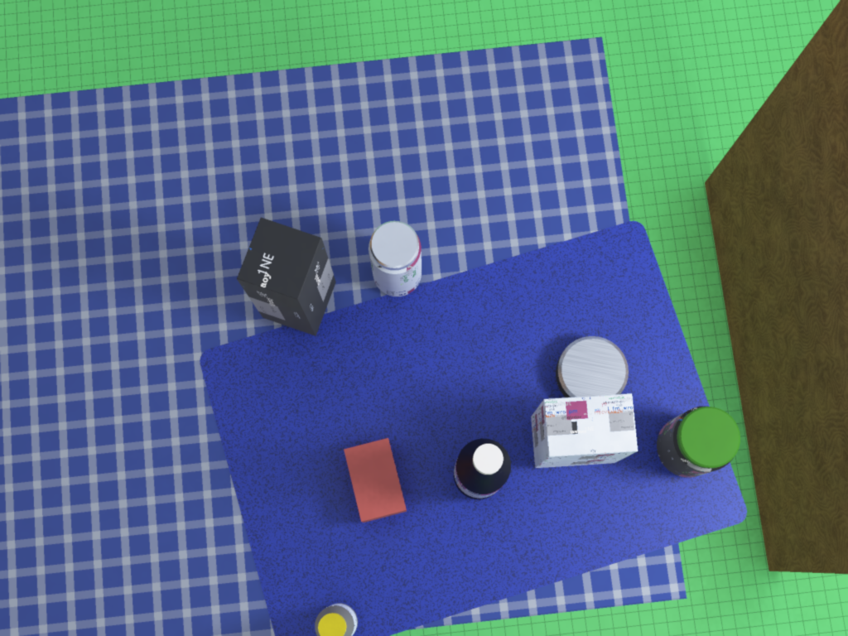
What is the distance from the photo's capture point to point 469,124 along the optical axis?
150.0cm

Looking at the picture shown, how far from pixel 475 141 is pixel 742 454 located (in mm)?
966

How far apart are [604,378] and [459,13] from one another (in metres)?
1.166

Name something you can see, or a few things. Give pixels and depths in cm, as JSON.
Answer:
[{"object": "bottle", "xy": [336, 621], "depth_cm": 126.6}, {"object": "jar", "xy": [698, 441], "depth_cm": 129.5}]

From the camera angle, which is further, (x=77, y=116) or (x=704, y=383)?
(x=704, y=383)

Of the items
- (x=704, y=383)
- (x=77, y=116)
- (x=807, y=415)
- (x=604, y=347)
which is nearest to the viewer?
(x=604, y=347)

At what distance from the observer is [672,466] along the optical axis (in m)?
1.370

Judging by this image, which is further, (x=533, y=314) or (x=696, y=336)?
(x=696, y=336)

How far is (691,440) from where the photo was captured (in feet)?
4.248

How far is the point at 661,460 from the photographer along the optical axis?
1403 mm

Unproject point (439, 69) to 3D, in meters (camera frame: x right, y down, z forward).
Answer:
(0.020, -0.323, 1.515)

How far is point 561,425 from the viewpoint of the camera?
1.259 meters

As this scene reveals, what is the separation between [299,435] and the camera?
141.8cm

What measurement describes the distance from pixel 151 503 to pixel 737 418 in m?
1.189

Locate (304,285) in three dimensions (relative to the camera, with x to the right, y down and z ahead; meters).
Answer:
(-0.128, -0.035, 1.248)

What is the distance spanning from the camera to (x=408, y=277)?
53.86 inches

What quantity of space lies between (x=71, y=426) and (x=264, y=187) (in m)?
0.380

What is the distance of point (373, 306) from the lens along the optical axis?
57.11 inches
